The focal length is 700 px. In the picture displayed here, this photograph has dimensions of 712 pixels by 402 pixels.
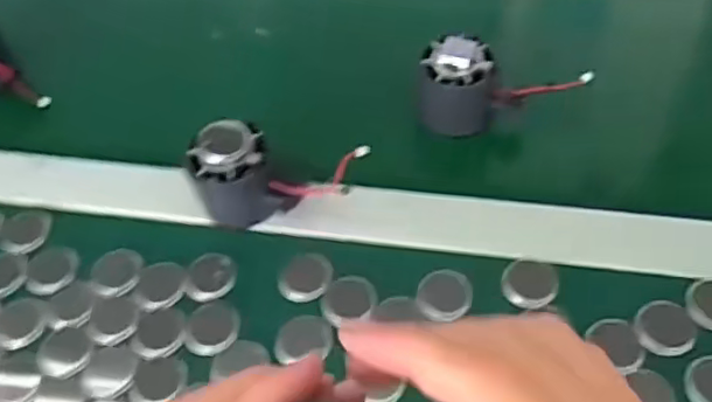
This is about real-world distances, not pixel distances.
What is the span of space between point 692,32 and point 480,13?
1.645 ft

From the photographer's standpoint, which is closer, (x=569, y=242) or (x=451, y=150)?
(x=569, y=242)

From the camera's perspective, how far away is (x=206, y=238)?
0.44 m

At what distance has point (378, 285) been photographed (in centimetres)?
41.9

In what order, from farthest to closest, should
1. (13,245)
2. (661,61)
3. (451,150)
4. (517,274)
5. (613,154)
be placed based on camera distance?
(613,154), (661,61), (451,150), (13,245), (517,274)

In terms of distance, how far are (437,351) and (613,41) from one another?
107.8 centimetres

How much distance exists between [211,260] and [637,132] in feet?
3.17

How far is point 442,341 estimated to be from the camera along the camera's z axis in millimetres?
191

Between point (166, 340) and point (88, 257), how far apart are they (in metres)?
0.08

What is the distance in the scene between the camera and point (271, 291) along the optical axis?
0.42m

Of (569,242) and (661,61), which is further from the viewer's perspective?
(661,61)

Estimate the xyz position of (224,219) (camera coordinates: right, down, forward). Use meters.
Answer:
(-0.084, 0.012, 0.452)

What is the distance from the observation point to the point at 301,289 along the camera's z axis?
0.42 meters

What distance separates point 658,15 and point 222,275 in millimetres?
920

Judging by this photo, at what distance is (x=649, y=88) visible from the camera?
3.775 ft

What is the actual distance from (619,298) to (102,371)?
29.9 cm

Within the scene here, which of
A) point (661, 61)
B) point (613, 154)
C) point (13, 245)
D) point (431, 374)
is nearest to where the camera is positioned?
point (431, 374)

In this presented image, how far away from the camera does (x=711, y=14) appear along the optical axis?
104.6cm

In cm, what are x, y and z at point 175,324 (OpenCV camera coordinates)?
(-10.6, 7.3, 41.5)

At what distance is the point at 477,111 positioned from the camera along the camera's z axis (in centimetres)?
46.9

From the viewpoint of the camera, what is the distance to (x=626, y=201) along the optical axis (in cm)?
126.6

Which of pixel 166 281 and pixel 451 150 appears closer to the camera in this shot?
pixel 166 281

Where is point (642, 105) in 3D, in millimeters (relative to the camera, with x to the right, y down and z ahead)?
(476, -158, 1171)
